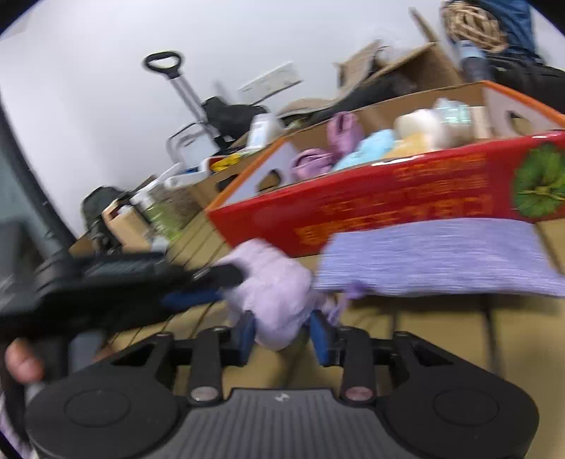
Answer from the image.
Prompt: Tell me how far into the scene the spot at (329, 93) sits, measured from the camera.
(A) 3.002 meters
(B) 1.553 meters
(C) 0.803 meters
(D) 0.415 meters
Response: (C)

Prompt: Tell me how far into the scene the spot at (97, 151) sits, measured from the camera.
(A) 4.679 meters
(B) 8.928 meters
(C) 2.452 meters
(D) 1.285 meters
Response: (D)

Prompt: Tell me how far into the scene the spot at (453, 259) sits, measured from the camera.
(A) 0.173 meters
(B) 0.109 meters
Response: (B)

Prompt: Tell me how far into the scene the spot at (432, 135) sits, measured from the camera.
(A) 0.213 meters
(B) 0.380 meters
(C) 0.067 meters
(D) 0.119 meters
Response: (A)

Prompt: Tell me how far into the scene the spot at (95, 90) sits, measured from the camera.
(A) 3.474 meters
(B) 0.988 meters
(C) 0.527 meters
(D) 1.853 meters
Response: (B)

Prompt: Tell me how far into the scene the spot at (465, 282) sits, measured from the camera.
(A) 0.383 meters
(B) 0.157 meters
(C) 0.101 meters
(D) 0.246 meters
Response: (C)

